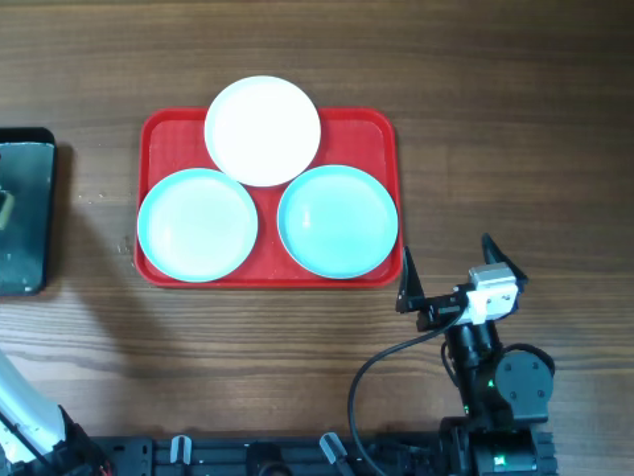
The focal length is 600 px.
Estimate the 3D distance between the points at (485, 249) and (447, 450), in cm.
24.4
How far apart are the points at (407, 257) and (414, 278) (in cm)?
3.3
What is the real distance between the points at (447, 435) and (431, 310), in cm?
15.4
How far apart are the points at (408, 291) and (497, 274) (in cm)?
13.3
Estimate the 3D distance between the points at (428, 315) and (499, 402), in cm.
12.1
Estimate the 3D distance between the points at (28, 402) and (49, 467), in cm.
9.3
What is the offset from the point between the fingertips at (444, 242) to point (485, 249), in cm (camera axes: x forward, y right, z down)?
-0.3, 5.0, 0.8
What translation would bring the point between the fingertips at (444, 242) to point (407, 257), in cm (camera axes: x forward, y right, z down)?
-1.7, -5.0, 1.7
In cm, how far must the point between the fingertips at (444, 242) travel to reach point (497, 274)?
7.5
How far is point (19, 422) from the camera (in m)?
0.625
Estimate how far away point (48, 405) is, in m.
0.686
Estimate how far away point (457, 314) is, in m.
0.680
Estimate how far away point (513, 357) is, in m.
0.595
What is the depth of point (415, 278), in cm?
70.5
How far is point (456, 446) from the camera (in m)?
0.650
